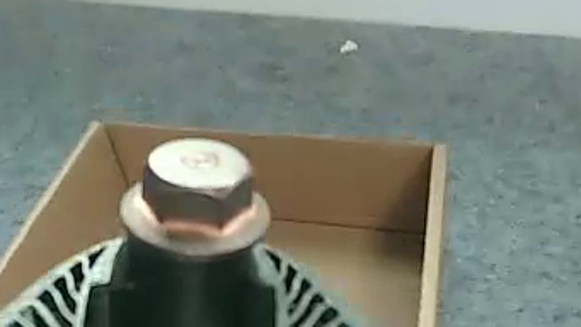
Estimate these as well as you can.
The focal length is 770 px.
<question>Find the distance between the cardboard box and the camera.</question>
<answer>I'd estimate 32.6 cm.</answer>
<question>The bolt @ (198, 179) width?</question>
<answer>The bolt @ (198, 179): about 1.5 cm.</answer>
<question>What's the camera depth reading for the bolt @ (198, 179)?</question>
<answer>The camera is 10.4 cm from the bolt @ (198, 179).</answer>
